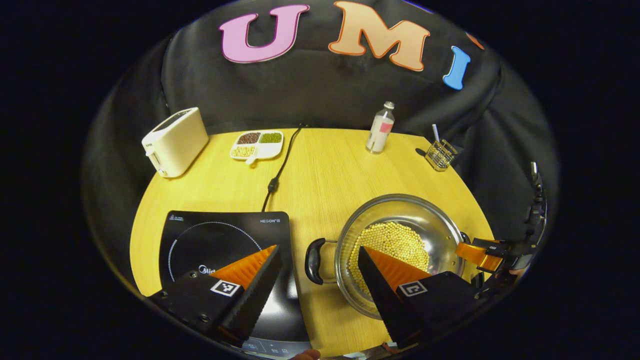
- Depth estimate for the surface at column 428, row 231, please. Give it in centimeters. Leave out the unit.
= 26.5
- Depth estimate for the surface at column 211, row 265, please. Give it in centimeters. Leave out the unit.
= 17.6
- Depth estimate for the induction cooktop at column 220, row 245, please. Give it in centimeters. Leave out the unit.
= 20.5
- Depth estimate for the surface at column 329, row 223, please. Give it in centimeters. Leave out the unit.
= 31.6
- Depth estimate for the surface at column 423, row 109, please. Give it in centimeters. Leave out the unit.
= 49.4
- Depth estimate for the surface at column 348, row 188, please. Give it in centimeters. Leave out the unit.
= 38.6
